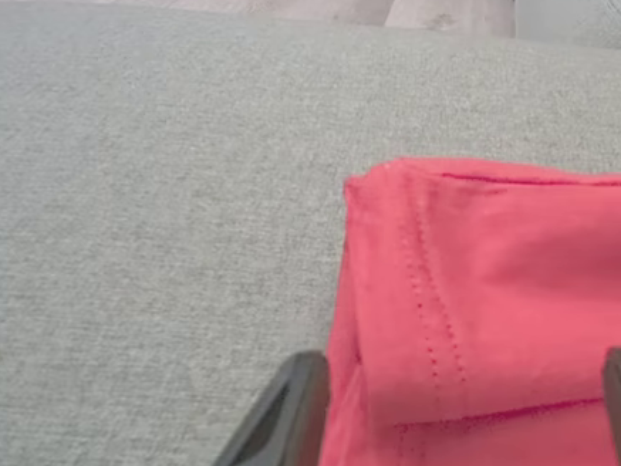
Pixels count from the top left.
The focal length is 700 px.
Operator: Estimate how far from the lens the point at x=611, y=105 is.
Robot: ~272 mm
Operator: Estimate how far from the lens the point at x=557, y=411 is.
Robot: ~130 mm
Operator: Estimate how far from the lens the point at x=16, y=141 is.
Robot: ~259 mm
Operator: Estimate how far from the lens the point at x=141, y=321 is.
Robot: ~177 mm
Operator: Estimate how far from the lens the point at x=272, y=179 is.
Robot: ~228 mm
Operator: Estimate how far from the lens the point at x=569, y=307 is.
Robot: ~144 mm
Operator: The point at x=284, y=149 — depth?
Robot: ~246 mm
